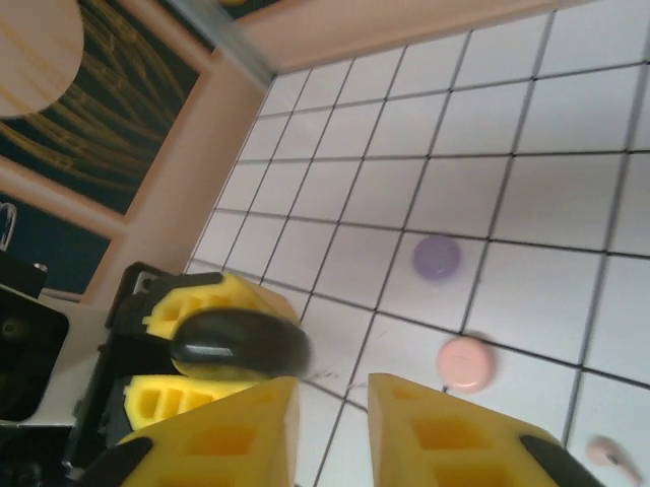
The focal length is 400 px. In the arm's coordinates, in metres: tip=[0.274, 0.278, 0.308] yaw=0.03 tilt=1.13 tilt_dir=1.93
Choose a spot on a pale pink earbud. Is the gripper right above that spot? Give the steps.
Pale pink earbud: pixel (603, 451)
Spot straight below the gripper: (559, 462)
Error right in the image ≈ 0.031 m
Error up in the image ≈ 0.005 m
Image right, in the arm's axes = (cos(yaw), sin(yaw)) = (cos(0.03), sin(0.03)) = (1.000, 0.030)
Image up, in the arm's axes = (-sin(yaw), cos(yaw)) = (-0.030, 1.000)
Move = error right * image right + error up * image up = 0.031 * (1.000, 0.030) + 0.005 * (-0.030, 1.000) = (0.031, 0.006) m
Goal = tip + move = (0.274, 0.278) + (0.031, 0.006) = (0.305, 0.284) m
Length of the move = sqrt(0.031^2 + 0.006^2) = 0.032 m
Lined up (within 0.02 m)? 0.032 >= 0.02, so no
